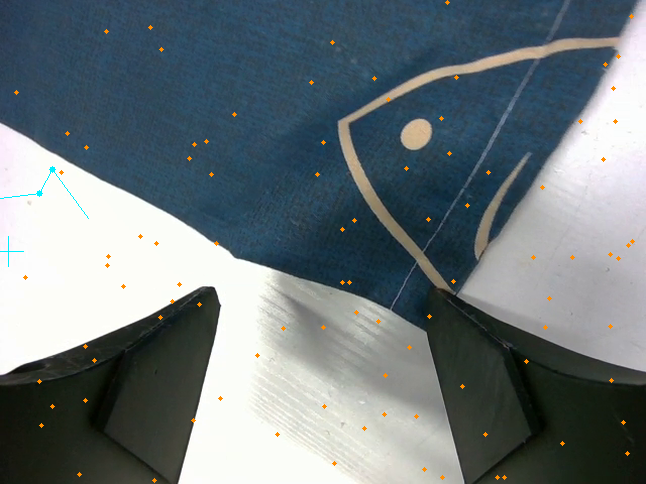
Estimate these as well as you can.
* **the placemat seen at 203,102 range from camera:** 7 inches.
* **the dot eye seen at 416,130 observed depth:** 6 inches.
